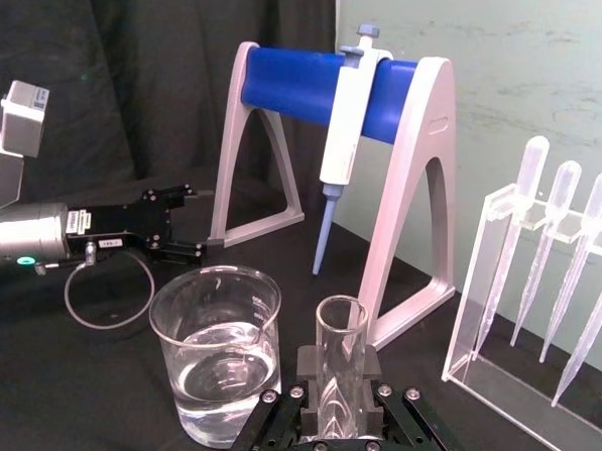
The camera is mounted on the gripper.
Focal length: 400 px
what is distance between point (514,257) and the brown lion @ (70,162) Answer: I'd need a view that shows the brown lion, and this one doesn't.
